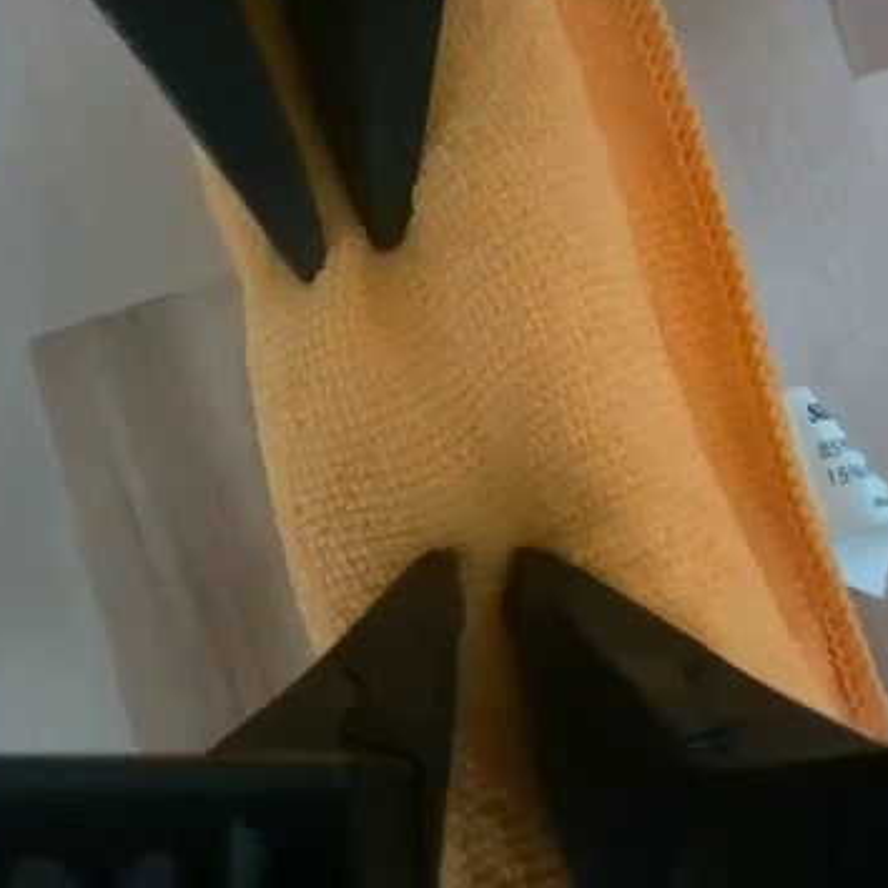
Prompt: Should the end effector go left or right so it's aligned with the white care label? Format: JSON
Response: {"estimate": "right"}

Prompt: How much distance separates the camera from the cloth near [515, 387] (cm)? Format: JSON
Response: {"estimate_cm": 9.9}

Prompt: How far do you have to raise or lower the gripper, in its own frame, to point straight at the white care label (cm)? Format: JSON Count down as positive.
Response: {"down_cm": -1.2}

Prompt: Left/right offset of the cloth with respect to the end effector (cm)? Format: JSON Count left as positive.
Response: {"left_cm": -0.3}

